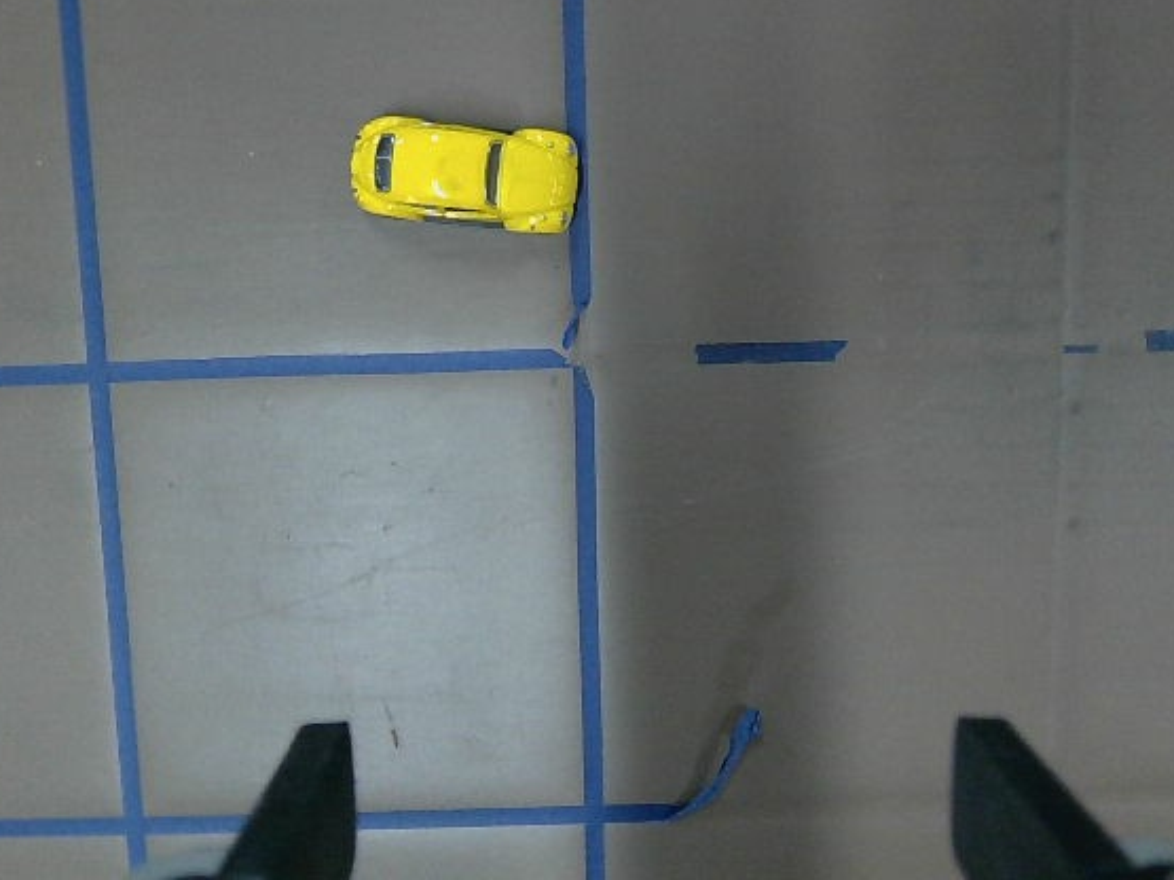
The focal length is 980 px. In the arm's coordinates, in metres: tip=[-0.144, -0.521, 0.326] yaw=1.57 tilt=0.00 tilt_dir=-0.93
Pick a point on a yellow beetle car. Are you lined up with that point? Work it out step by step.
Yellow beetle car: pixel (419, 170)
Going straight down, the gripper lands at: (610, 418)
Gap right in the picture ≈ -0.086 m
Gap up in the picture ≈ 0.120 m
Picture right, in the arm's axes = (cos(yaw), sin(yaw)) = (cos(1.57), sin(1.57)) = (0.001, 1.000)
Picture up, in the arm's axes = (-sin(yaw), cos(yaw)) = (-1.000, 0.001)
Move = gap right × picture right + gap up × picture up = -0.086 × (0.001, 1.000) + 0.120 × (-1.000, 0.001) = (-0.120, -0.086) m
Target = tip + move = (-0.144, -0.521) + (-0.120, -0.086) = (-0.264, -0.607) m
Length of the move = √((-0.120)² + (-0.086)²) = 0.148 m
Lined up (within 0.02 m)? 0.148 ≥ 0.02, so no
